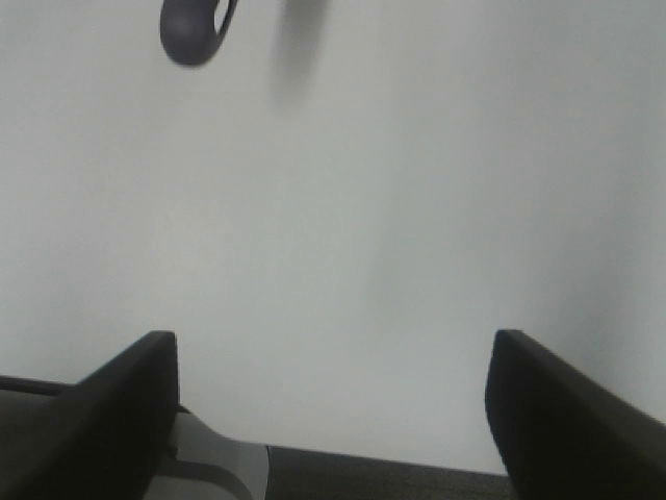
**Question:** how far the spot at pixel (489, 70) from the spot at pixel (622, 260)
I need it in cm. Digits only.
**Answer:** 16.5

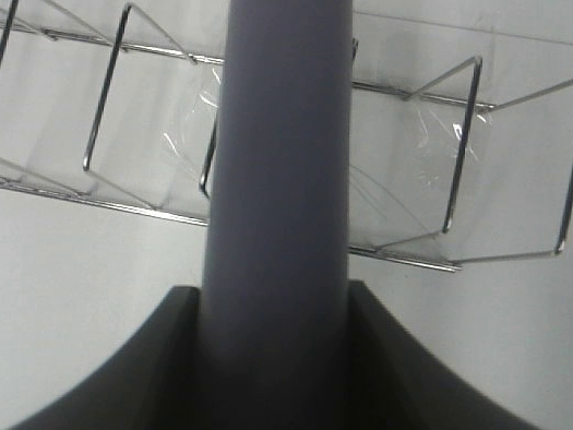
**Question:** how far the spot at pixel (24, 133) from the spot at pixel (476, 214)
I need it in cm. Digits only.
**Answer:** 23.0

